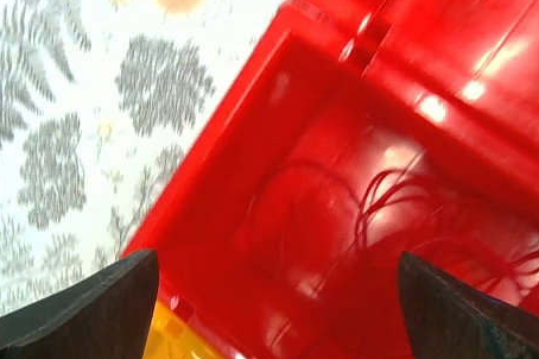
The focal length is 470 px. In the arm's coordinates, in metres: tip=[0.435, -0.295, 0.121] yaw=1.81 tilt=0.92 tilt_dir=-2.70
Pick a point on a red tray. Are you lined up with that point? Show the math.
Red tray: at (426, 107)
Spot straight below the gripper: (326, 246)
Error right in the picture ≈ 0.046 m
Error up in the picture ≈ 0.050 m
Picture right, in the arm's axes = (cos(yaw), sin(yaw)) = (cos(1.81), sin(1.81)) = (-0.237, 0.972)
Picture up, in the arm's axes = (-sin(yaw), cos(yaw)) = (-0.972, -0.237)
Move = error right × picture right + error up × picture up = 0.046 × (-0.237, 0.972) + 0.050 × (-0.972, -0.237) = (-0.060, 0.033) m
Goal = tip + move = (0.435, -0.295) + (-0.060, 0.033) = (0.375, -0.262) m
Distance to move = √((-0.060)² + 0.033²) = 0.068 m
Lined up (within 0.02 m)? 0.068 ≥ 0.02, so no
